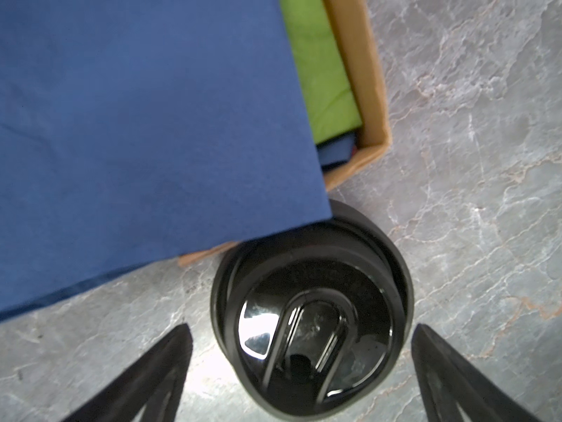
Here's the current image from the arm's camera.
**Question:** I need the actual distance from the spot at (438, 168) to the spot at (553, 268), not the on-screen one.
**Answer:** 3.6 inches

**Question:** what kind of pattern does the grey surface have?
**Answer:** marble-like veins

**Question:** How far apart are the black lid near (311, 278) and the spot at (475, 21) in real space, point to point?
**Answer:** 5.2 inches

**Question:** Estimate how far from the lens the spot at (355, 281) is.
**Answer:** 3.5 inches

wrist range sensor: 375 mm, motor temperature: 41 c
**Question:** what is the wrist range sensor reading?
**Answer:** 375 mm

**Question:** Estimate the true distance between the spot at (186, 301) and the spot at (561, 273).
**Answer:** 8.2 inches

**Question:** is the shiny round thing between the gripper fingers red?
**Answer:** no, it's black

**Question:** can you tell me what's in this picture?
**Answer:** a shiny black round object sits on a grey marbled surface, next to a cardboard box with blue and green material in it, with gripper fingers at the bottom edge.

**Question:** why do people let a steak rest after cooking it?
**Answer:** resting helps the meat hold on to its juices when it's cut.

